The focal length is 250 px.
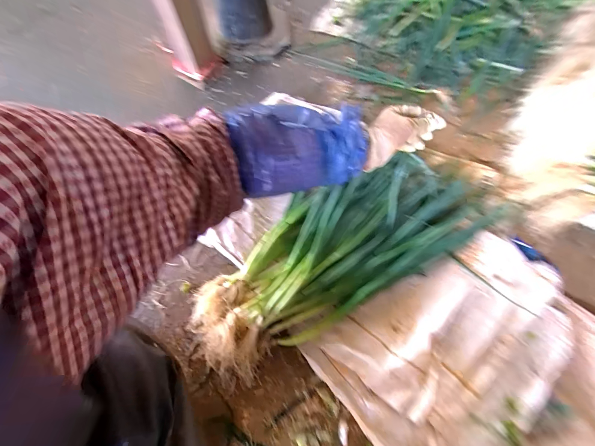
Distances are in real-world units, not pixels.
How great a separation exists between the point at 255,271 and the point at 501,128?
93.5 centimetres

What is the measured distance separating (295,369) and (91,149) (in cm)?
58.5

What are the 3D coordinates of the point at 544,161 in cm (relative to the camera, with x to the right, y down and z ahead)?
(67.6, -16.8, 68.9)

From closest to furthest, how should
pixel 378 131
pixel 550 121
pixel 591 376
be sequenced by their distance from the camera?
pixel 378 131
pixel 591 376
pixel 550 121

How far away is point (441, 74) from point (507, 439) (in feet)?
3.566

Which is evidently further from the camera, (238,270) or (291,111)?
(238,270)

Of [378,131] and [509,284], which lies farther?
[509,284]

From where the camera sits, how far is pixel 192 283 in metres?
0.658

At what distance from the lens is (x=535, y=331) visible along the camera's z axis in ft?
1.949

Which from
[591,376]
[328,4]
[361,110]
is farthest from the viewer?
[328,4]

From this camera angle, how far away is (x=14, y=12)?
3.204 feet

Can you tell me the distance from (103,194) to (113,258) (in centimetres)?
4.7

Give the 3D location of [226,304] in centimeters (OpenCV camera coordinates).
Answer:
(-16.0, 18.5, 56.9)

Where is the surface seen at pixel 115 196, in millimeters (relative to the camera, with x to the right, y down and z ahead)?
(-131, -19, 181)

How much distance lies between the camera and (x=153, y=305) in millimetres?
638

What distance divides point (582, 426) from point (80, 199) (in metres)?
0.913

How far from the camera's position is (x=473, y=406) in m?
0.538

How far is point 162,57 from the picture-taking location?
971 mm

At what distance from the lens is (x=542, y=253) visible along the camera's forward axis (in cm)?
66.5

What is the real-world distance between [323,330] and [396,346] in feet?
0.546

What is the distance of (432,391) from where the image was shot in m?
0.530

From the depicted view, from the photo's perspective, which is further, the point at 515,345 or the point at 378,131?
the point at 515,345

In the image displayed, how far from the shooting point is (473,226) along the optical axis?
0.663 m
